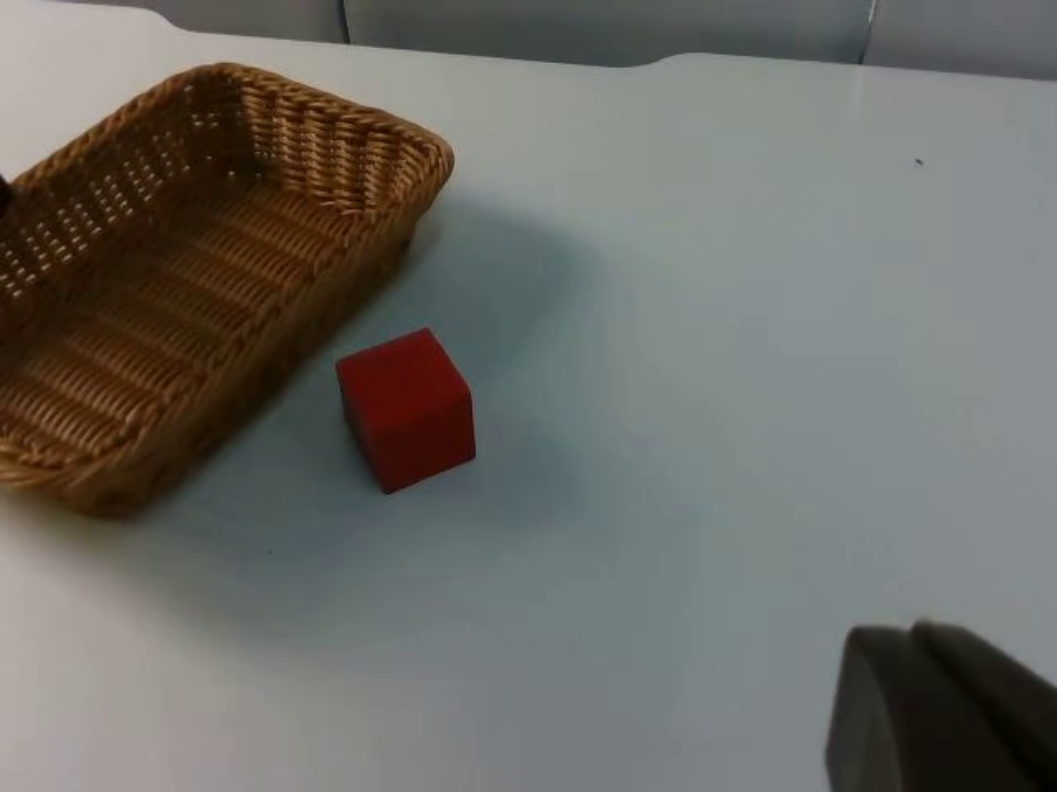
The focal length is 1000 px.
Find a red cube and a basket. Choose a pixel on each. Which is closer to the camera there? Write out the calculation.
Red cube: at (405, 395), depth ≈ 46.0 cm
Basket: at (185, 251), depth ≈ 60.4 cm
Comparison: 46.0 < 60.4
Closer: red cube
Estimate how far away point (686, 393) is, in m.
0.54
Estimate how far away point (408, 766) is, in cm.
40.0
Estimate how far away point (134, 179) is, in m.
0.59
